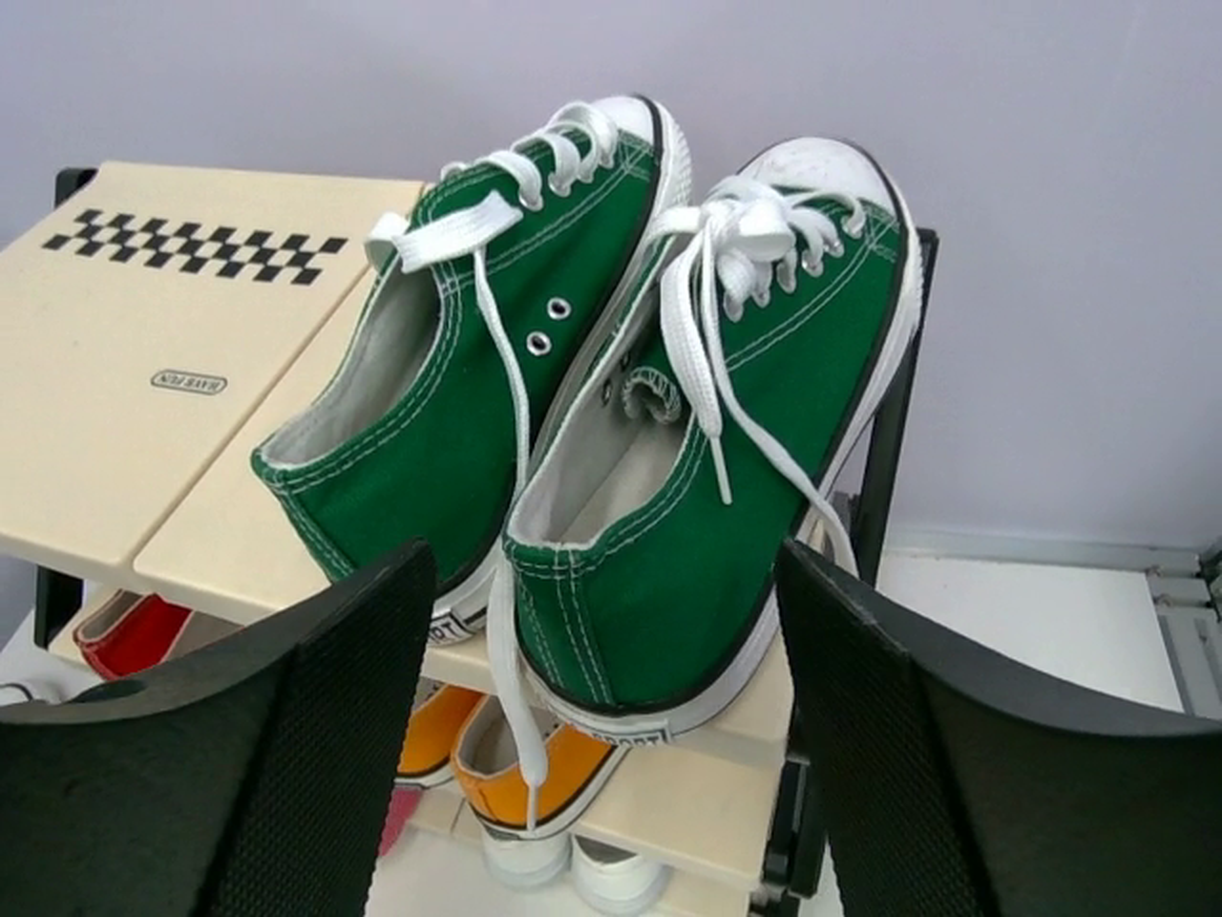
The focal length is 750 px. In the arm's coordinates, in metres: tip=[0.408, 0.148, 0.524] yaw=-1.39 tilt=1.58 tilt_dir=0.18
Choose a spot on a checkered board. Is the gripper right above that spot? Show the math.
Checkered board: at (231, 253)
Where the gripper would land: (600, 549)
Offset right in the picture: about -0.206 m
Offset up in the picture: about 0.246 m
Picture right, in the arm's axes = (cos(yaw), sin(yaw)) = (cos(-1.39), sin(-1.39)) = (0.180, -0.984)
Picture up, in the arm's axes = (-sin(yaw), cos(yaw)) = (0.984, 0.180)
Move = offset right * picture right + offset up * picture up = -0.206 * (0.180, -0.984) + 0.246 * (0.984, 0.180) = (0.205, 0.247) m
Goal = tip + move = (0.408, 0.148) + (0.205, 0.247) = (0.613, 0.395) m
Distance to move = sqrt(0.205^2 + 0.247^2) = 0.321 m
Lined up (within 0.02 m)? 0.321 >= 0.02, so no
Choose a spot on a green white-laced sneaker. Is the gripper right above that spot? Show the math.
Green white-laced sneaker: at (701, 444)
Where the gripper would land: (600, 549)
Offset right in the picture: about 0.023 m
Offset up in the picture: about 0.038 m
Picture right, in the arm's axes = (cos(yaw), sin(yaw)) = (cos(-1.39), sin(-1.39)) = (0.180, -0.984)
Picture up, in the arm's axes = (-sin(yaw), cos(yaw)) = (0.984, 0.180)
Move = offset right * picture right + offset up * picture up = 0.023 * (0.180, -0.984) + 0.038 * (0.984, 0.180) = (0.042, -0.016) m
Goal = tip + move = (0.408, 0.148) + (0.042, -0.016) = (0.450, 0.132) m
Distance to move = sqrt(0.042^2 + (-0.016)^2) = 0.045 m
Lined up (within 0.02 m)? 0.045 >= 0.02, so no
